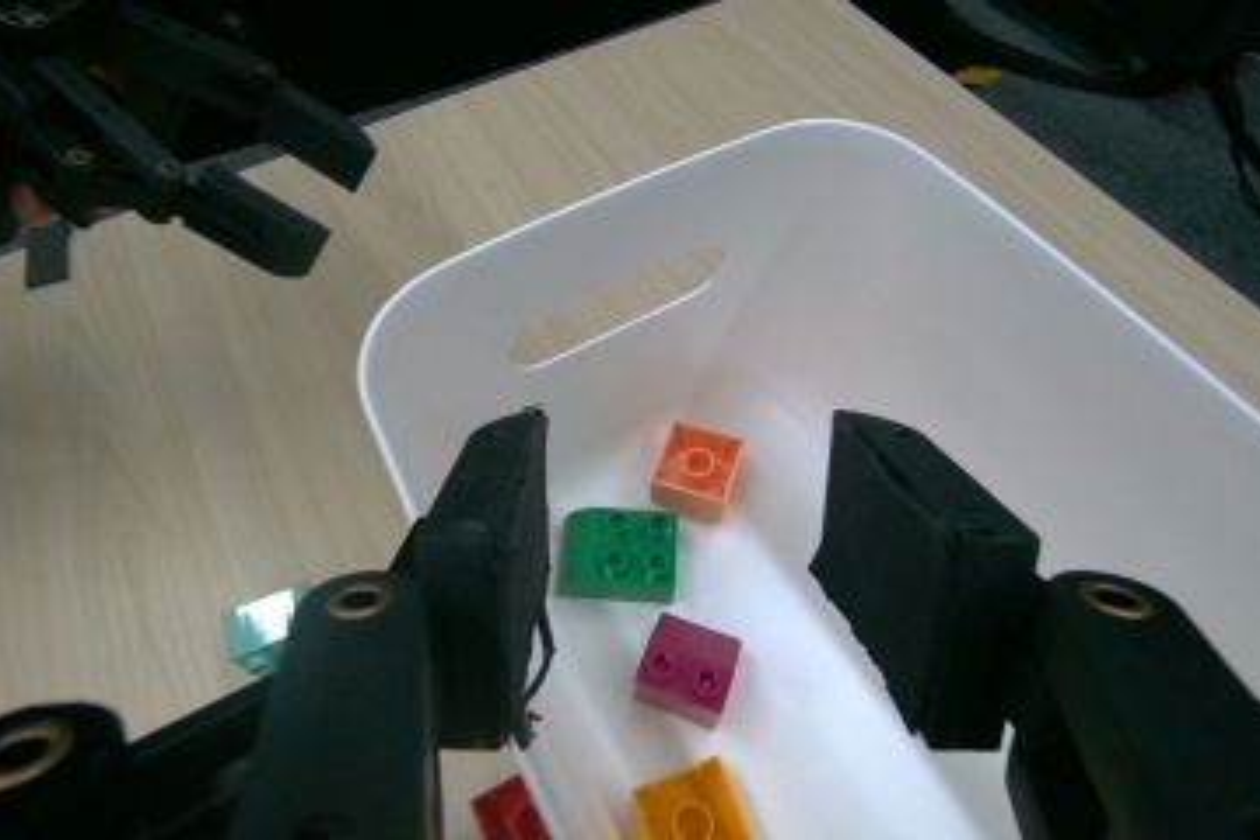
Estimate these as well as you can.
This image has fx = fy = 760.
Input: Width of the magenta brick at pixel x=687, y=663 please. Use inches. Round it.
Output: 1in, roughly.
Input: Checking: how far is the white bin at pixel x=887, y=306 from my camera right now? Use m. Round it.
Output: Estimated at 0.27m.
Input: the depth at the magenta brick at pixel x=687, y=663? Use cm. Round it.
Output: Roughly 26cm from the viewpoint.
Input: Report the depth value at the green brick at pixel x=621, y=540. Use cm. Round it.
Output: Close to 29cm.
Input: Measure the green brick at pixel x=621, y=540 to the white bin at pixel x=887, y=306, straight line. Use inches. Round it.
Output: Around 5in.
